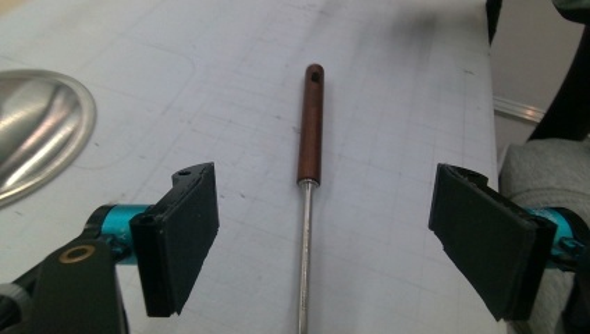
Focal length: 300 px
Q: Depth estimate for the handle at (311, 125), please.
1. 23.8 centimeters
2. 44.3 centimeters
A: 1
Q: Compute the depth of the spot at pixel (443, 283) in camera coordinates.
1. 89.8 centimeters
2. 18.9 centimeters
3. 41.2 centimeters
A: 2
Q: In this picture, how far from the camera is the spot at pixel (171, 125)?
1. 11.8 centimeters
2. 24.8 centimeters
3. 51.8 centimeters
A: 2
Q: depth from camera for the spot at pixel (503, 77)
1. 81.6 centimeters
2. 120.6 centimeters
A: 2
